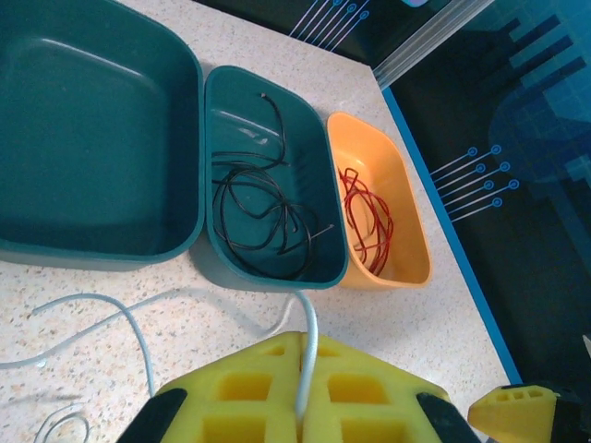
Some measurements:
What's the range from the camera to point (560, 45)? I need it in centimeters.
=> about 59.0cm
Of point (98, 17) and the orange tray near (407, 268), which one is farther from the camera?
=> the orange tray near (407, 268)
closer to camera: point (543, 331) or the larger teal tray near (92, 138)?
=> the larger teal tray near (92, 138)
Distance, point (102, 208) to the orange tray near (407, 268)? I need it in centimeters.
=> about 38.4cm
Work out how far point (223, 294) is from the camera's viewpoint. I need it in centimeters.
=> about 34.8cm
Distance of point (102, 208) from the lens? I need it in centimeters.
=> about 30.5cm
